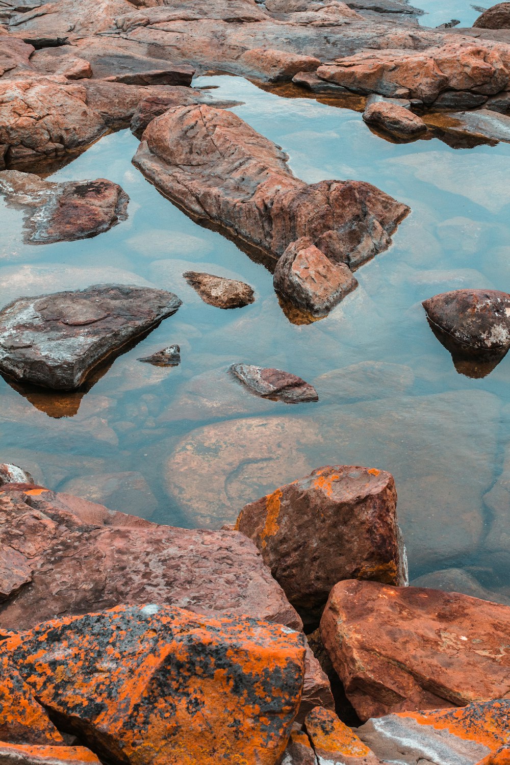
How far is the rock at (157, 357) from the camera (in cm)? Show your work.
Opposite edges: (139, 361), (178, 345)
True span ≈ 38.0 cm
Span in the image = sqrt((178 - 139)^2 + (361 - 345)^2) = 42 px
Focal length ≈ 680 px
Distance from the camera = focal length * true span / span in the image = 680 * 38.0 / 42 = 615.2 cm
